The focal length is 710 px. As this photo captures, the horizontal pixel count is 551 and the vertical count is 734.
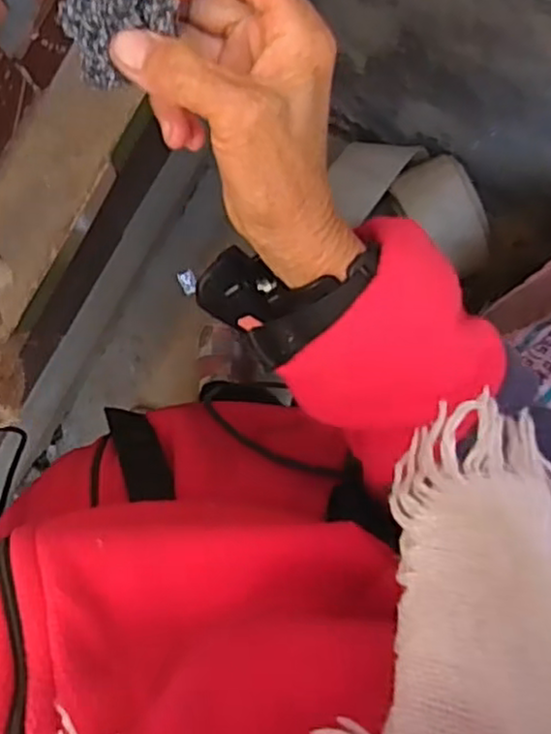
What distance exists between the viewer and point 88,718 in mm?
212

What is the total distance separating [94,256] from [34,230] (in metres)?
0.649

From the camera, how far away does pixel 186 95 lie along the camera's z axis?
0.852 feet

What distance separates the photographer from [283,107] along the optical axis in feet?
0.864

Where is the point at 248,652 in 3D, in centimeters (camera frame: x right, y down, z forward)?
(-1.0, 9.4, 23.8)

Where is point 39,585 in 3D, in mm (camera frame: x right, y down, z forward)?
(-94, 86, 274)

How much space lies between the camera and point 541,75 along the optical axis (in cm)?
84.2

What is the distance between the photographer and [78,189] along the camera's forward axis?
515 millimetres

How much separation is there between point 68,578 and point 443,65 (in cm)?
87.5

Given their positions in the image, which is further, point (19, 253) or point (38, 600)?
point (19, 253)

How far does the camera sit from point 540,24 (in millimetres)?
758

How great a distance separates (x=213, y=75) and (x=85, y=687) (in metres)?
0.217

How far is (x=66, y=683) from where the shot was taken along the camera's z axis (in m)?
0.230

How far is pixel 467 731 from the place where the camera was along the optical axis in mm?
140

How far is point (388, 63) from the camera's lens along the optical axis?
1012 mm

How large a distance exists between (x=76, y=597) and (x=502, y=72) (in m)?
0.841

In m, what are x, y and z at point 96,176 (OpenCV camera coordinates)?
(-0.136, -0.144, 0.516)

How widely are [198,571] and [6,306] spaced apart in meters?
0.314

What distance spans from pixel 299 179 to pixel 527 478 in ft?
0.459
